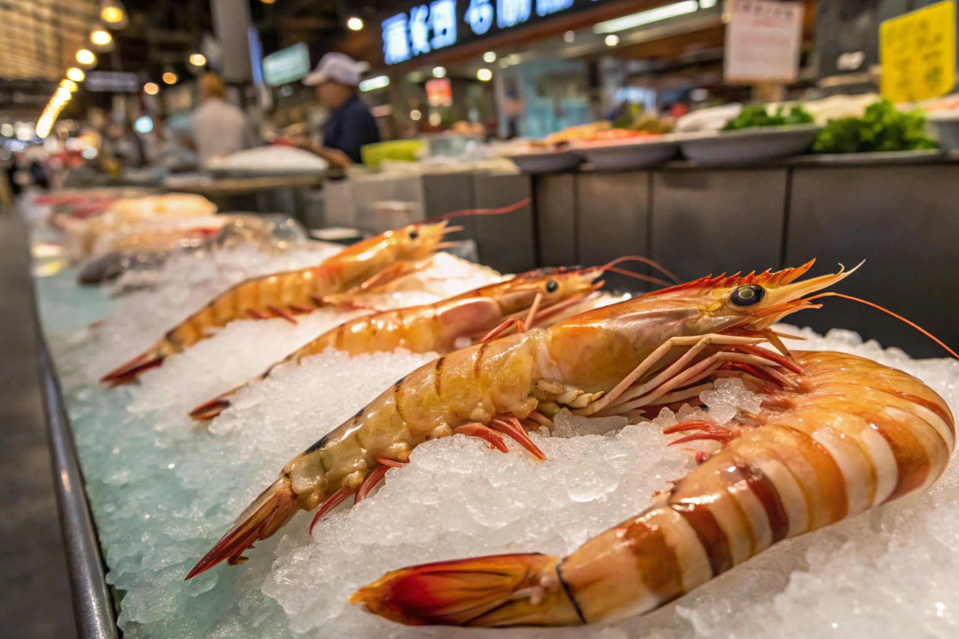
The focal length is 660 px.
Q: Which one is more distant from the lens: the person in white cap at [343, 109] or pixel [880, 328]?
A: person in white cap at [343, 109]
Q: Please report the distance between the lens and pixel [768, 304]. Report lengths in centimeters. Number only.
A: 87.0
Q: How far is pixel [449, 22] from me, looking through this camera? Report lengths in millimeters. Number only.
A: 4994
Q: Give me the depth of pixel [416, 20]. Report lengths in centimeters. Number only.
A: 533.5
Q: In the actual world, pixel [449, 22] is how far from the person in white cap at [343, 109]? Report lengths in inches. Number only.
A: 63.8
